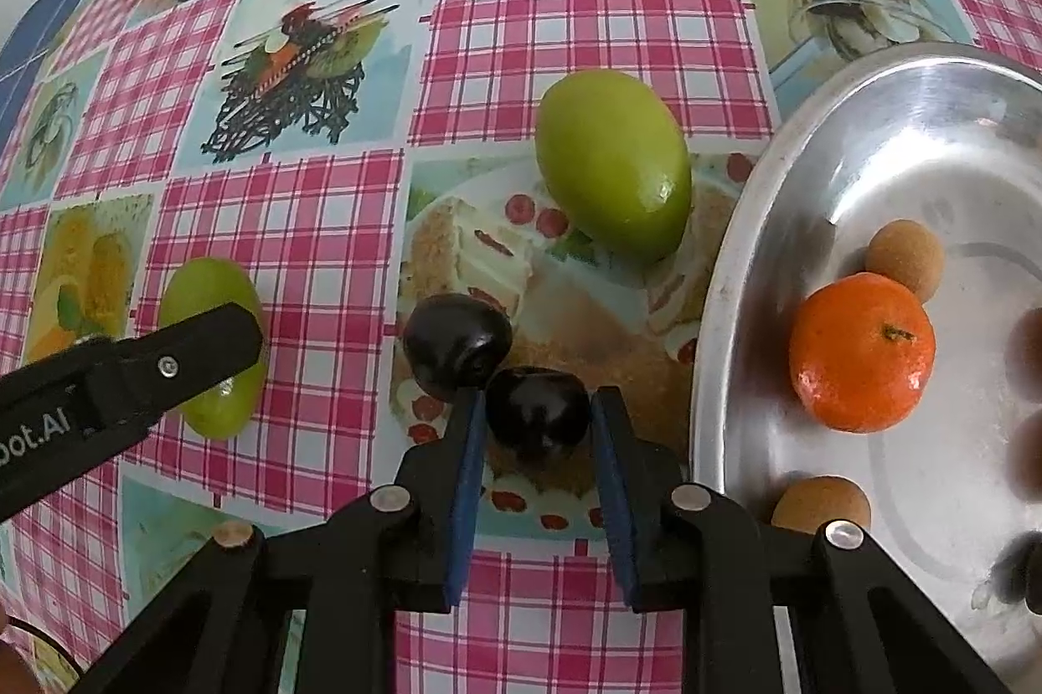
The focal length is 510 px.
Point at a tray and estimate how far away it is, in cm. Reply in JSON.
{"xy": [951, 139], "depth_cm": 13.1}
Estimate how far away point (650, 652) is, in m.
0.11
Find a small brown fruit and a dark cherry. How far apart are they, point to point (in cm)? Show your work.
Small brown fruit: at (904, 252), depth ≈ 11.4 cm
Dark cherry: at (457, 339), depth ≈ 12.5 cm
Offset in the image plane ≈ 12.2 cm
Depth offset = 12.5 − 11.4 = 1.1 cm
Straight-line distance = √(offset in the image plane² + depth offset²) = √(12.2² + 1.1²) = 12.2 cm
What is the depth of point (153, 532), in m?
0.14
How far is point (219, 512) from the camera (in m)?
0.14
